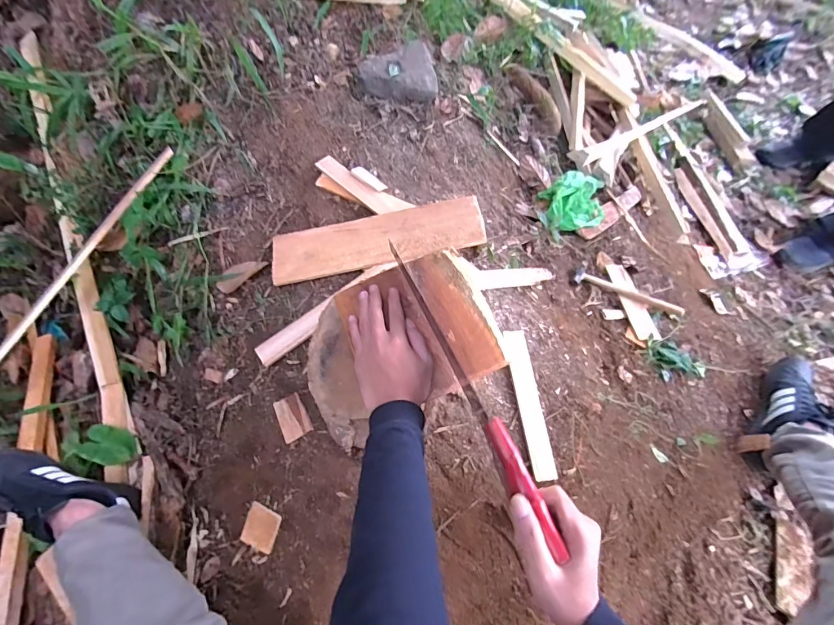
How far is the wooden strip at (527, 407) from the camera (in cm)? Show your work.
Endpoints: (512, 331), (547, 483)
Real size ≈ 26.0 cm
Size in the image = √((547 − 512)² + (483 − 331)²) = 156 px
Focal length ≈ 410 px
Depth = focal length × real size ÷ size in the image = 410 × 26.0 ÷ 156 = 68.3 cm
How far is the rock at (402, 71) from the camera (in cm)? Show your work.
Endpoints: (358, 75), (436, 75)
Real size ≈ 16.9 cm
Size in the image = 436 − 358 = 78 px
Depth = focal length × real size ÷ size in the image = 410 × 16.9 ÷ 78 = 88.8 cm
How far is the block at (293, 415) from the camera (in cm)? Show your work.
Endpoints: (282, 398), (300, 438)
Real size ≈ 7.1 cm
Size in the image = √((300 − 282)² + (438 − 398)²) = 44 px
Depth = focal length × real size ÷ size in the image = 410 × 7.1 ÷ 44 = 66.2 cm
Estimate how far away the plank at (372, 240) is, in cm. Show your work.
Endpoints: (272, 263), (483, 219)
Real size ≈ 40.3 cm
Size in the image = √((483 − 272)² + (263 − 219)²) = 216 px
Depth = focal length × real size ÷ size in the image = 410 × 40.3 ÷ 216 = 76.5 cm
